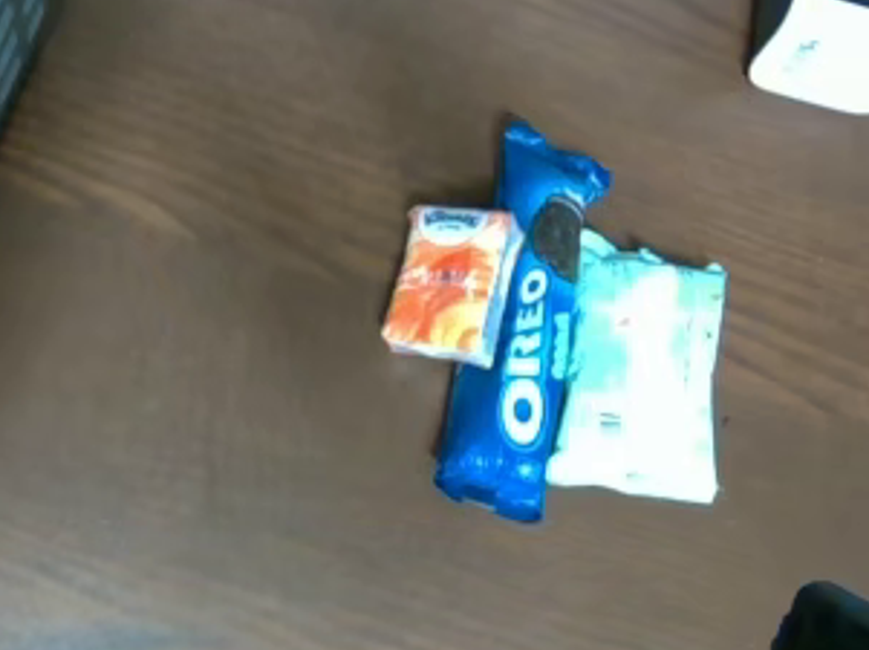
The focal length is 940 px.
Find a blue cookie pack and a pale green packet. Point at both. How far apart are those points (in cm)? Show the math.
Blue cookie pack: at (509, 397), depth ≈ 43.8 cm
Pale green packet: at (651, 301), depth ≈ 45.4 cm
Gap across the image ≈ 8.4 cm
Depth gap = 45.4 - 43.8 = 1.6 cm
Distance = √(gap across the image² + depth gap²) = √(8.4² + 1.6²) = 8.6 cm
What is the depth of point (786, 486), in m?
0.477
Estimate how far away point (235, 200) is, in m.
0.484
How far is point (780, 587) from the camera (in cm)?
46.3
